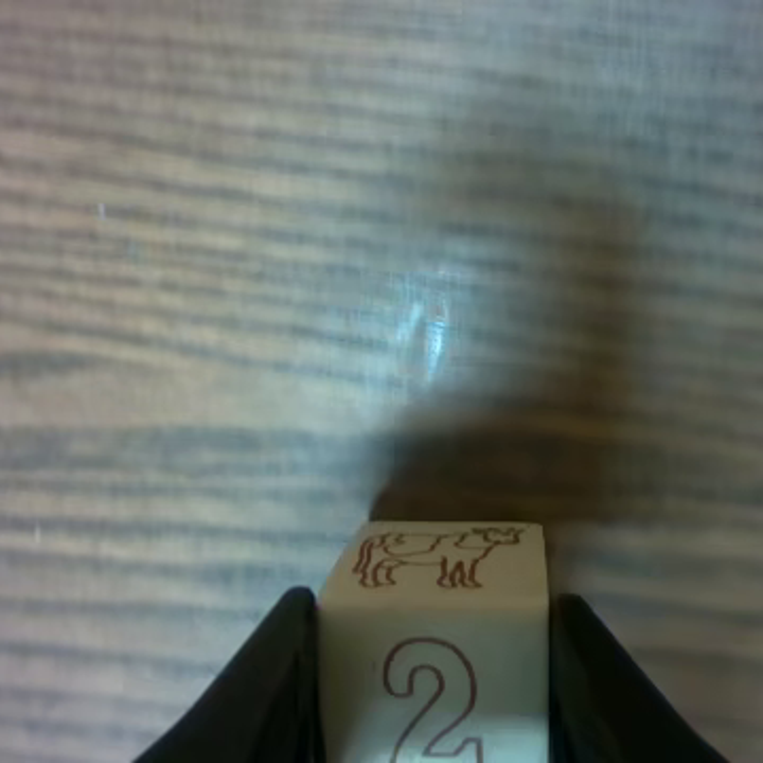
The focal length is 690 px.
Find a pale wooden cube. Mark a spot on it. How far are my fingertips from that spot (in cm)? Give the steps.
Where the fingertips would meet: pixel (453, 630), depth ≈ 9.5 cm
Pale wooden cube: pixel (435, 594), depth ≈ 8.7 cm
Forward = object depth - fingertip depth = 8.7 - 9.5 = -0.8 cm
Right of the fingertips ≈ -0.2 cm
Down from the fingertips ≈ -0.7 cm
Straight-line distance = √(forward² + right² + down²) = √((-0.8)² + (-0.2)² + (-0.7)²) = 1.1 cm
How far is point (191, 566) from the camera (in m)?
0.123
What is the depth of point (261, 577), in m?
0.122
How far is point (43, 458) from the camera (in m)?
0.123
